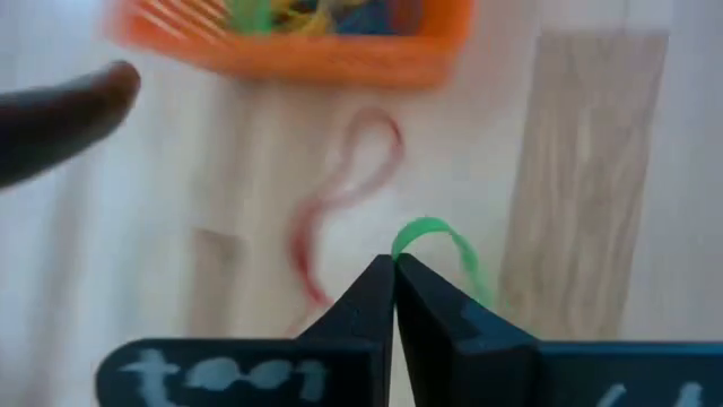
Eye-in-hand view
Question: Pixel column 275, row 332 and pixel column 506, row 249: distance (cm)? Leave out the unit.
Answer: 12.1

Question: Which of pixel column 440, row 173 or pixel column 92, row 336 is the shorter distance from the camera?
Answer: pixel column 440, row 173

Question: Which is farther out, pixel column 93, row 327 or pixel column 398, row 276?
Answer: pixel column 93, row 327

